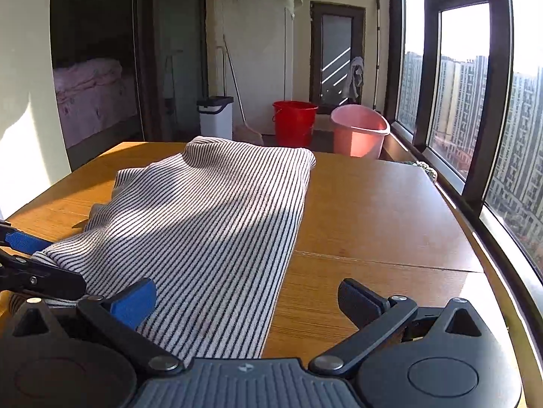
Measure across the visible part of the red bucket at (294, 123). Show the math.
Actual size: about 29.5 cm
Opposite edges: (273, 122), (313, 126)
Size in the image = sqrt((313 - 273)^2 + (126 - 122)^2) = 40 px
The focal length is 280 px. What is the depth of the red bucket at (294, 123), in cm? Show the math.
Distance from the camera = focal length * actual size / size in the image = 280 * 29.5 / 40 = 206.5 cm
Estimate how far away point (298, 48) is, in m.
1.926
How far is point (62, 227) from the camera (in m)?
0.274
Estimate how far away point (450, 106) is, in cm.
110.0
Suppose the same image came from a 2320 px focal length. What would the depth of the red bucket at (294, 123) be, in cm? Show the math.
Distance from the camera = focal length * actual size / size in the image = 2320 * 29.5 / 40 = 1711.0 cm
